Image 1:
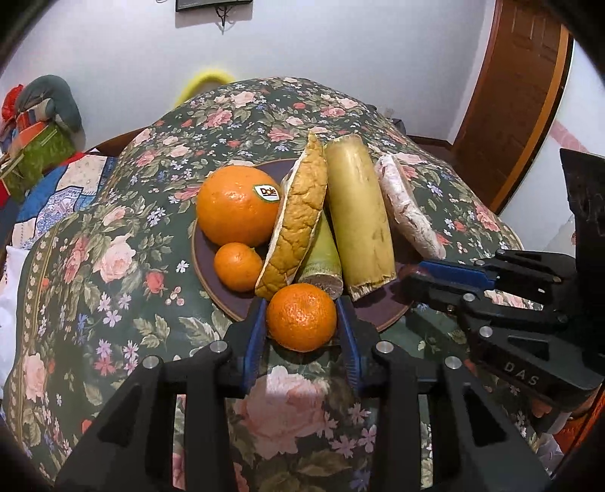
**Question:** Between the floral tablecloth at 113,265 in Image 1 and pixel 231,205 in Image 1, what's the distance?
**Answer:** Roughly 4.8 inches in a straight line.

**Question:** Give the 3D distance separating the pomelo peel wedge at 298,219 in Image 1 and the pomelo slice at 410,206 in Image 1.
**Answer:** I'd say 3.3 inches.

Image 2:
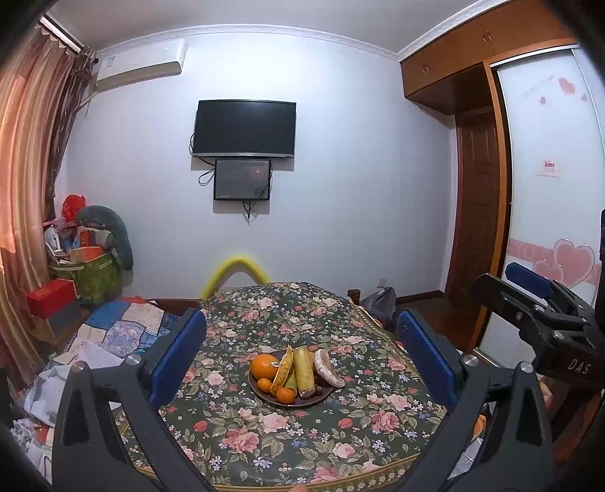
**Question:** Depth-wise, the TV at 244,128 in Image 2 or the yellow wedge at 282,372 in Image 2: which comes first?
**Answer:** Going with the yellow wedge.

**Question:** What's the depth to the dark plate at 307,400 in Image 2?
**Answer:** Roughly 15.4 inches.

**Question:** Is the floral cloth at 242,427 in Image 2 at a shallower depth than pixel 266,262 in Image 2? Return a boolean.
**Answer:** true

